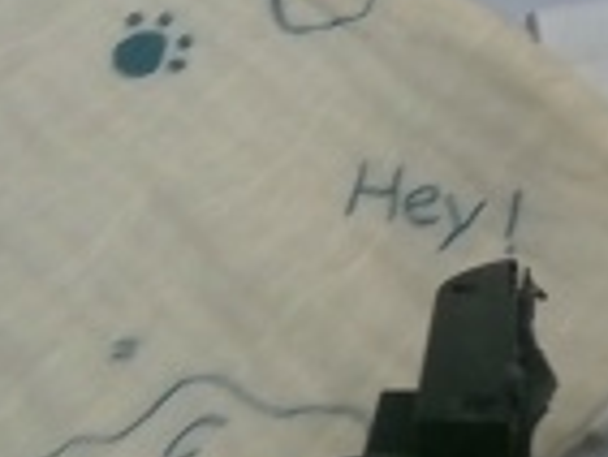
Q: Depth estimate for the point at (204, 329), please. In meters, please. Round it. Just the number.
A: 0.16
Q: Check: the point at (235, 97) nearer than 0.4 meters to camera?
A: yes
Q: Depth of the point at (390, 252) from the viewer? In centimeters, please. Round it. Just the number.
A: 16
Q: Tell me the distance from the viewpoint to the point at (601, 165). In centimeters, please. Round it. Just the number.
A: 15
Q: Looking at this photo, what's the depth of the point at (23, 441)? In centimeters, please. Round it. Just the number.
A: 15
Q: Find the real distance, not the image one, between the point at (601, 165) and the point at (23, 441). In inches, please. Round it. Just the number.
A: 4
